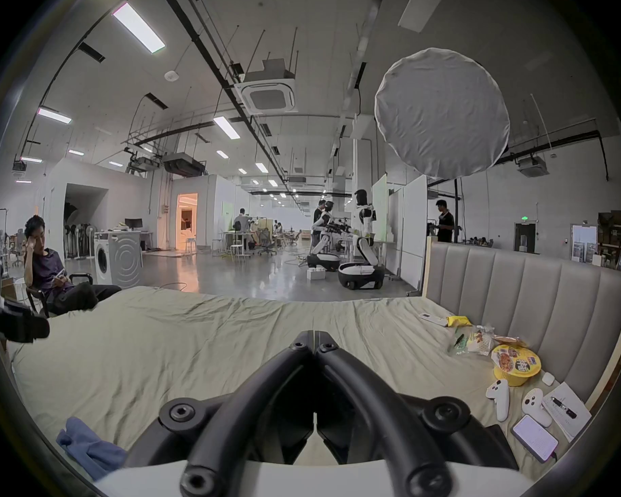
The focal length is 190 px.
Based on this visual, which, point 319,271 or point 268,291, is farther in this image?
point 319,271

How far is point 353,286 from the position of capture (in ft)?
9.026

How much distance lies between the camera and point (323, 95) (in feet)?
14.393

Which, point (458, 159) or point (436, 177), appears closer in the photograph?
point (458, 159)

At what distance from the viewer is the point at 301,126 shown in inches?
235.94

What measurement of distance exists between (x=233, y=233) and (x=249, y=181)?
2.741m

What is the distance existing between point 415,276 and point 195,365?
115.54 inches

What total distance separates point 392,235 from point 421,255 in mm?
1148

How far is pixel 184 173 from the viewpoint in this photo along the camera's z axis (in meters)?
5.863

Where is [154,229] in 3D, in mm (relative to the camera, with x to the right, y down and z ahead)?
(-5710, -705, 5502)

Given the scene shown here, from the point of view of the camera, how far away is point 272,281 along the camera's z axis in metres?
3.334

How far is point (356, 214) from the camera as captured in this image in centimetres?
285.5

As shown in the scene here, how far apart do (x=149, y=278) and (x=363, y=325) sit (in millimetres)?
3934

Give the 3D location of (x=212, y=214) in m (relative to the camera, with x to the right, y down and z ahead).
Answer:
(-3.553, -1.242, 6.362)

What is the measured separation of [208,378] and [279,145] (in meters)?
8.113

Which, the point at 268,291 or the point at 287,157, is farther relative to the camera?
the point at 287,157

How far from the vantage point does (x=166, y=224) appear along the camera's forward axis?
6.021m

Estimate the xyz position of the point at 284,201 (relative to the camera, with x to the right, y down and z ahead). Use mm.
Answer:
(-1018, -1826, 7248)

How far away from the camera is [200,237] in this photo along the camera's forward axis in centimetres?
634.2

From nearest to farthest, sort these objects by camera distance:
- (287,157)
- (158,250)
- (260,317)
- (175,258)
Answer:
(260,317) < (175,258) < (158,250) < (287,157)

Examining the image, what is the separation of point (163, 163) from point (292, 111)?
5.225 meters

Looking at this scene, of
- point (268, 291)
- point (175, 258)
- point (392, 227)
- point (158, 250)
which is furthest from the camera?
point (158, 250)

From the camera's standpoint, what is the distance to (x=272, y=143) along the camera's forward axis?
22.718 ft
